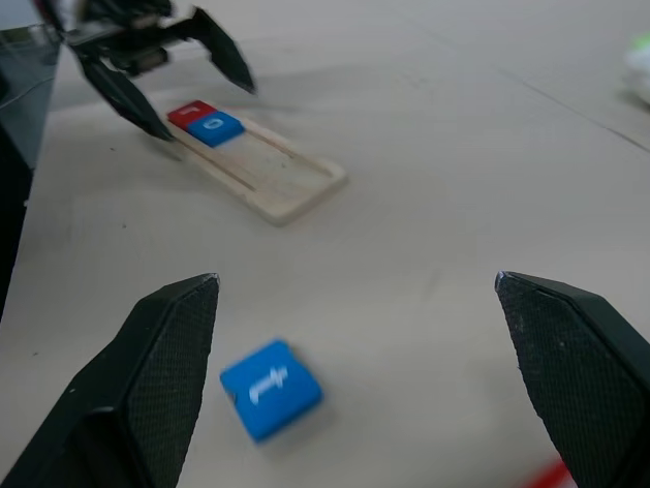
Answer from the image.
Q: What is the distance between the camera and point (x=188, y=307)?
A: approximately 3.2 inches
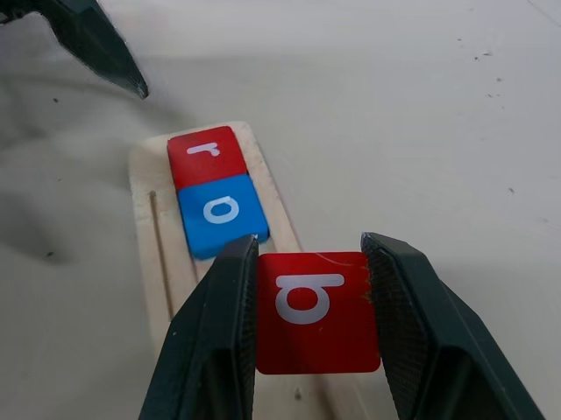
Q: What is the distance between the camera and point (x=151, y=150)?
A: approximately 6.5 inches
